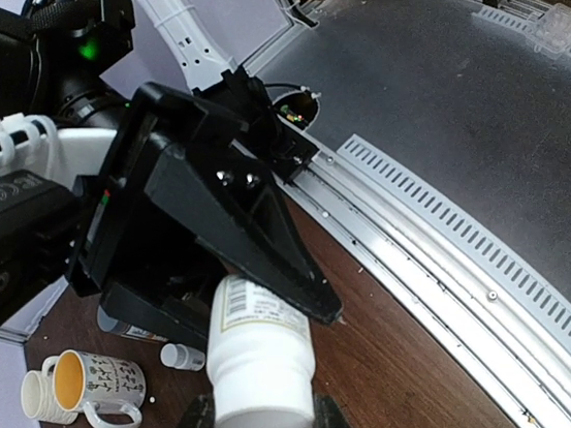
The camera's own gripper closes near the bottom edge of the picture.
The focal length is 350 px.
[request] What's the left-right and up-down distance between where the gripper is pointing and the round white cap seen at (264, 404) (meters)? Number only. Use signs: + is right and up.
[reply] [0.000, 0.015]
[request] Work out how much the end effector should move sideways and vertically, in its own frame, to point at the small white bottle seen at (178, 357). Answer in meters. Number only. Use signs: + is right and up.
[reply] [-0.104, -0.218]
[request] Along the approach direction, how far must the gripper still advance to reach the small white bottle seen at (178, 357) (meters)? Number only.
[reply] 0.241
